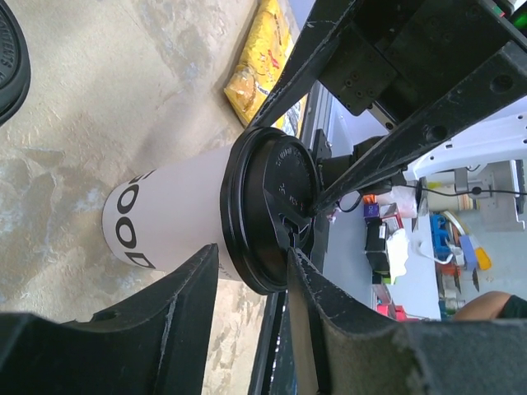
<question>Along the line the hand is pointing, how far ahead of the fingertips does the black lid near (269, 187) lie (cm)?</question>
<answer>2.3cm</answer>
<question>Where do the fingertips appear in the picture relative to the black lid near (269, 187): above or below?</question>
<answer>below</answer>
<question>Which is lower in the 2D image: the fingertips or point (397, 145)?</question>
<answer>the fingertips</answer>
